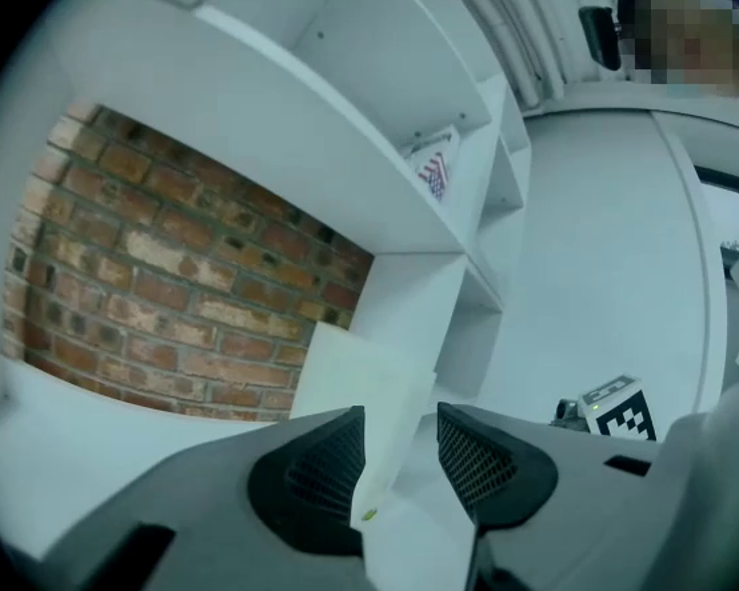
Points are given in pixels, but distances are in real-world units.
- point-to-point distance the spot at [271, 162]–the spot at [410, 232]: 220 millimeters.
- point-to-point distance the spot at [516, 198]–the spot at [511, 360]: 453 millimeters.
- point-to-point distance the spot at [379, 246]–the spot at [219, 404]: 479 millimeters.
